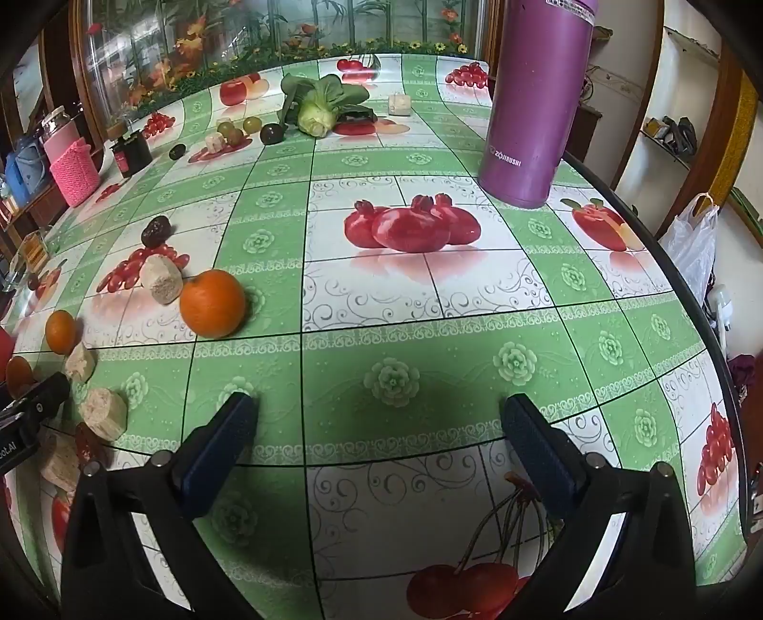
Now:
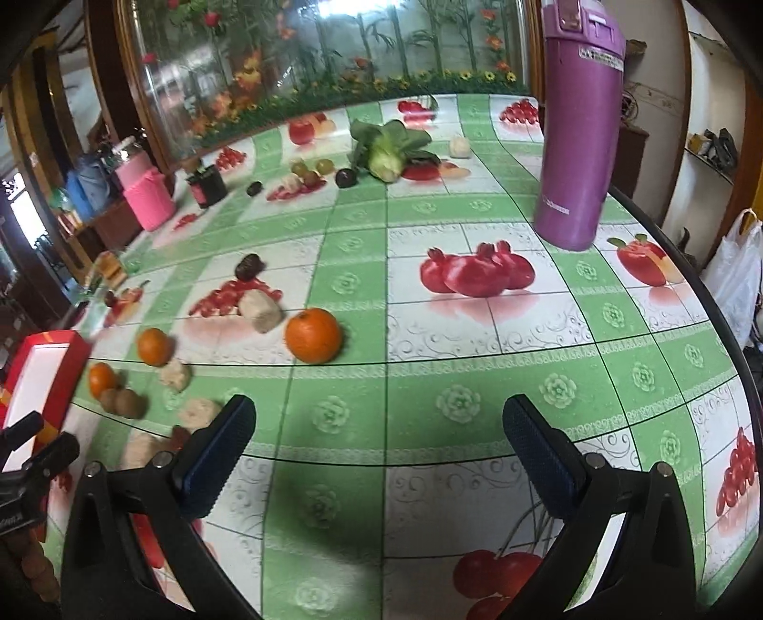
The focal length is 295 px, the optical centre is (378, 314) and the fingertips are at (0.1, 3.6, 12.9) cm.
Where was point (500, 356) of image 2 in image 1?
[441, 322]
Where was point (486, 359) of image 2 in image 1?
[425, 325]
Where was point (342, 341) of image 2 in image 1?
[248, 308]
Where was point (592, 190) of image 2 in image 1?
[549, 142]
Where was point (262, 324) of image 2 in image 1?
[162, 293]
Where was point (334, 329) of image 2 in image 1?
[236, 293]
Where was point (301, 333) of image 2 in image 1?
[195, 300]
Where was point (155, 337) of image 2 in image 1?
[61, 320]
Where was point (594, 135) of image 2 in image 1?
[555, 84]
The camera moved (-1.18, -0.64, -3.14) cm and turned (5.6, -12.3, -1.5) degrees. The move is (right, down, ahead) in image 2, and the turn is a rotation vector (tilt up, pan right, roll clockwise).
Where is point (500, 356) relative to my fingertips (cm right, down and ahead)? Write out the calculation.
Same point in image 1: (441, 322)
Lens distortion: too large to triangulate
Estimated depth ≈ 15.7 cm
Right of the camera ≈ 7.0 cm
Down from the camera ≈ 2.4 cm
From the fingertips = (right, down, depth) − fingertips = (7.0, 2.4, 15.7) − (0.1, 3.6, 12.9) = (6.9, -1.2, 2.8) cm
Between the fingers? no
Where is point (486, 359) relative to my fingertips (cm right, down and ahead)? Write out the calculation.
Same point in image 1: (425, 325)
Lens distortion: small
Corrected for the turn = (425, 325) rotated by (-5.6, 12.3, 1.5) degrees = (493, 358)
Disparity in x = 493 − 486 = 7 px, too small to triangulate
Estimated depth ≈ 15.7 cm
Right of the camera ≈ 6.1 cm
Down from the camera ≈ 2.6 cm
From the fingertips = (right, down, depth) − fingertips = (6.1, 2.6, 15.7) − (0.1, 3.6, 12.9) = (6.0, -1.0, 2.8) cm
Between the fingers? no
